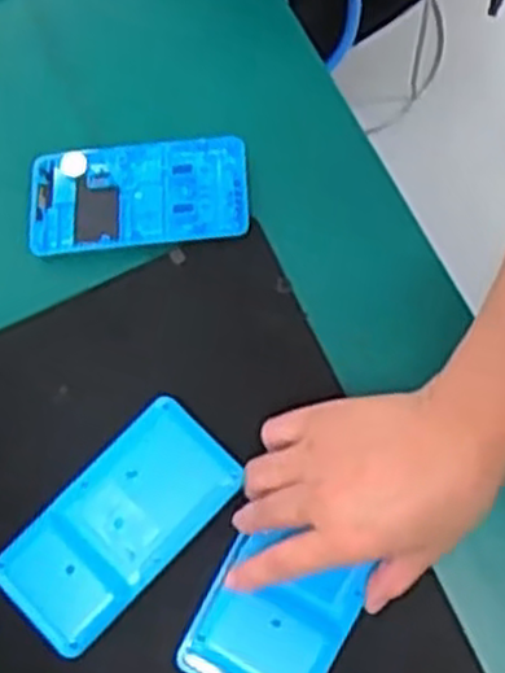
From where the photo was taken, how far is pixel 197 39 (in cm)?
66.4

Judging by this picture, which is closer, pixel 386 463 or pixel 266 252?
pixel 386 463

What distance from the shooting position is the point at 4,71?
0.657 metres

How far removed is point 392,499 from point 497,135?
116.7cm

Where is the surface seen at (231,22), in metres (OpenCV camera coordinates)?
(-0.015, -0.217, 0.663)

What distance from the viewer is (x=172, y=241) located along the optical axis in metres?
0.598

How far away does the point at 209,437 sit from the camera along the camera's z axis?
22.11 inches

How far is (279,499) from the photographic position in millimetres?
492

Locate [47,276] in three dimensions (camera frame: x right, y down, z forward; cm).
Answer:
(-12.9, -3.8, 61.5)

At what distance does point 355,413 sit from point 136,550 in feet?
0.504

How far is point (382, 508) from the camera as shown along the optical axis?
1.478 ft

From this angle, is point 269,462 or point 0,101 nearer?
point 269,462

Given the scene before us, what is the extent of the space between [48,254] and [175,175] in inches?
3.66

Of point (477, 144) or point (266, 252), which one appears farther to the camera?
point (477, 144)

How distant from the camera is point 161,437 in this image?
56.0 centimetres

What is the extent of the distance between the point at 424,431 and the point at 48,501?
23.5 centimetres

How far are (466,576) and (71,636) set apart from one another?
22.0 cm

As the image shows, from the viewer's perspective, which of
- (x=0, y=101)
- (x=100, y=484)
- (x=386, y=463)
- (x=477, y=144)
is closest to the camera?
(x=386, y=463)

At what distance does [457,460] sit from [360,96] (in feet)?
3.421

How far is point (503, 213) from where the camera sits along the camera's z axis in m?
1.528

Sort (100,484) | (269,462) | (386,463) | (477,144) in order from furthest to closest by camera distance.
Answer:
(477,144), (100,484), (269,462), (386,463)

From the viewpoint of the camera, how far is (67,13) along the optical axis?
66.4 cm

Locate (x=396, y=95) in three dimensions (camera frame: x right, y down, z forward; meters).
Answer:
(0.216, -0.360, 1.428)
